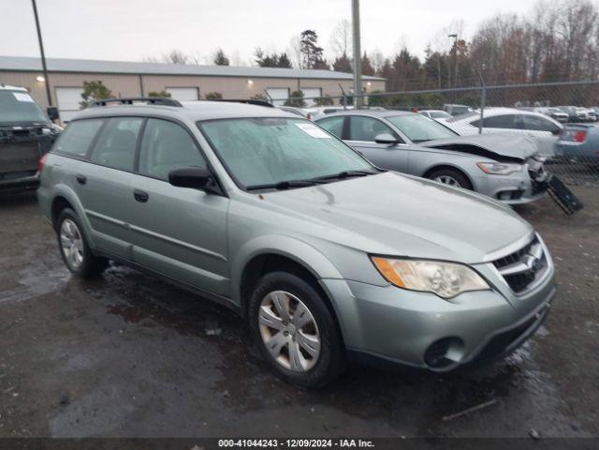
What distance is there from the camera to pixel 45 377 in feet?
10.5

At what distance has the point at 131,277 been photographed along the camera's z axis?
502 cm

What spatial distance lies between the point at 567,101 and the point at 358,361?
11.9 m

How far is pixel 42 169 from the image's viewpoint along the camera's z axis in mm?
5160

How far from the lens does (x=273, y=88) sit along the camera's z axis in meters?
43.6

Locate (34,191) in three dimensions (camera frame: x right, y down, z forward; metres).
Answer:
(-5.59, -0.70, 10.14)

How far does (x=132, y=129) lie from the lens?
163 inches

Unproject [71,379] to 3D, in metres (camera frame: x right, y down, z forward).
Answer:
(-1.50, 1.01, 3.16)

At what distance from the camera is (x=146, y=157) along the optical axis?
3928mm

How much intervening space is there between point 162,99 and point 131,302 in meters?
1.83

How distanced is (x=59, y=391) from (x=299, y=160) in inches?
89.2

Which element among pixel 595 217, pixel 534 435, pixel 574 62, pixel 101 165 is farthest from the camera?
pixel 574 62

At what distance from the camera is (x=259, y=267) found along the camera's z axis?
10.2 ft

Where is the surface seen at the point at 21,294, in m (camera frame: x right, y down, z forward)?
(-2.68, 0.67, 4.64)

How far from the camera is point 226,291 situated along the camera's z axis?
332 cm

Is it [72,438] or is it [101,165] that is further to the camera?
[101,165]

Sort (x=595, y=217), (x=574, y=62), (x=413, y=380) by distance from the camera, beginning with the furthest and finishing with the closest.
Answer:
(x=574, y=62) > (x=595, y=217) > (x=413, y=380)

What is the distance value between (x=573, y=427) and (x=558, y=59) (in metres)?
39.2

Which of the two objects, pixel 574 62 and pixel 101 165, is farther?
pixel 574 62

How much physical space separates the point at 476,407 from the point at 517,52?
4590 cm

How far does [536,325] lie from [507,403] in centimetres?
48

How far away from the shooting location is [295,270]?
2.89 m

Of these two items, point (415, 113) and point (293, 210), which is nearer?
point (293, 210)
